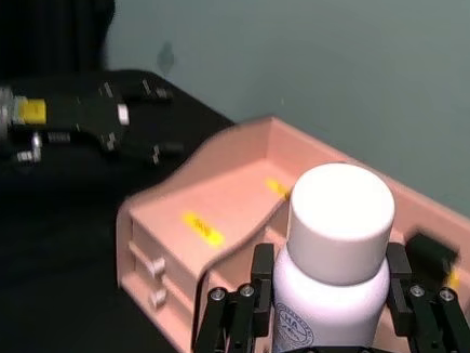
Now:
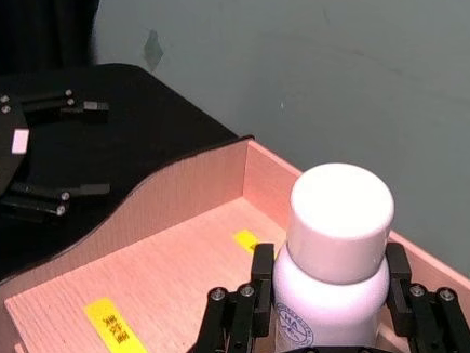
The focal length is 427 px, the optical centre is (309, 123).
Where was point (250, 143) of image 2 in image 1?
[273, 119]
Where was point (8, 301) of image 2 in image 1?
[131, 211]
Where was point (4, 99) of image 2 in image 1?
[106, 85]
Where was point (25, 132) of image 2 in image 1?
[125, 108]
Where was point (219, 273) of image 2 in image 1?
[260, 202]
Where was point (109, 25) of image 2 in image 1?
[123, 36]
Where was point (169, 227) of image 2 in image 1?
[220, 177]
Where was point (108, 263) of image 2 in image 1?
[186, 195]
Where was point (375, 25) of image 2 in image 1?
[358, 41]
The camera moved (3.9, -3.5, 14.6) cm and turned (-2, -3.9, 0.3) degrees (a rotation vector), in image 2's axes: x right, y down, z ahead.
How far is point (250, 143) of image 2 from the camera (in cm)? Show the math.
Same point in image 1: (273, 119)
Lens distortion: small
Corrected for the turn = (273, 119) rotated by (2, 3.9, -0.3) degrees = (302, 104)
Shift in x = 302 - 250 = 52 px
Pixels from centre = 302 - 309 = -7 px
Depth = (focal length * move right - pixels from centre * move ahead) / shift = (427 * 3.9 - (-7) * 14.6) / 52 = (1665.3 - (-102.2)) / 52 = 1767.5 / 52 = 34.0 cm
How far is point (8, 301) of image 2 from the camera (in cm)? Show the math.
Same point in image 1: (131, 211)
Lens distortion: small
Corrected for the turn = (131, 211) rotated by (2, 3.9, -0.3) degrees = (166, 194)
Shift in x = 166 - 8 = 158 px
Pixels from centre = 166 - 309 = -143 px
Depth = (focal length * move right - pixels from centre * move ahead) / shift = (427 * 3.9 - (-143) * 14.6) / 158 = (1665.3 - (-2087.8)) / 158 = 3753.1 / 158 = 23.8 cm
